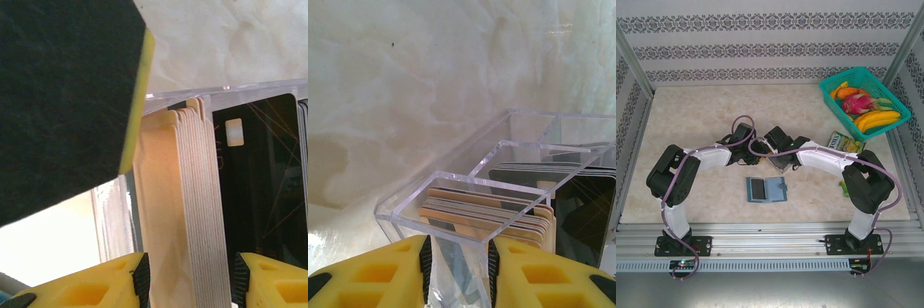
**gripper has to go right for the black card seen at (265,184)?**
yep

